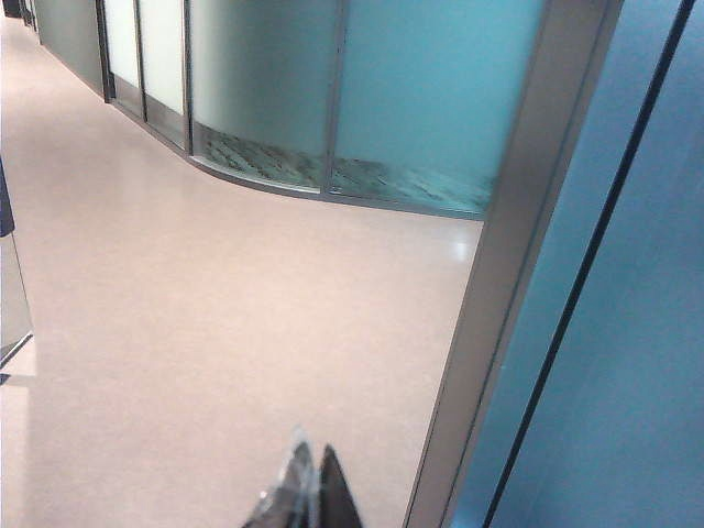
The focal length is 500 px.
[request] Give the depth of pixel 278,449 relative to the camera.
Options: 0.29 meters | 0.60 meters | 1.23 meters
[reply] 1.23 meters
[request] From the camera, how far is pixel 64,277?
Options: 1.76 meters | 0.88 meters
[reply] 1.76 meters
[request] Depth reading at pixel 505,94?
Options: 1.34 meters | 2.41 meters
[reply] 2.41 meters
